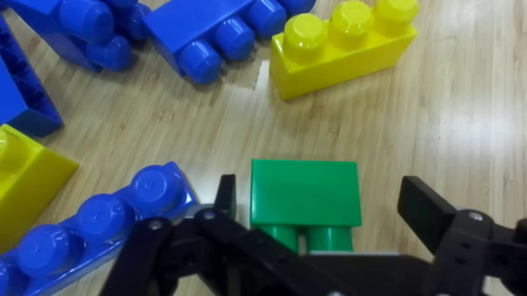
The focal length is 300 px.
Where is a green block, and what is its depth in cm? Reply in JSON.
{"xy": [304, 191], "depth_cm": 16.9}
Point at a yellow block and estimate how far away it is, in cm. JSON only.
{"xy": [330, 52], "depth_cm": 20.3}
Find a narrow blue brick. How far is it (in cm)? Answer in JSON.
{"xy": [202, 30], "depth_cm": 21.6}
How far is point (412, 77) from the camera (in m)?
0.24
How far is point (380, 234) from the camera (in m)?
0.20
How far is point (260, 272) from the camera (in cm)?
8.3
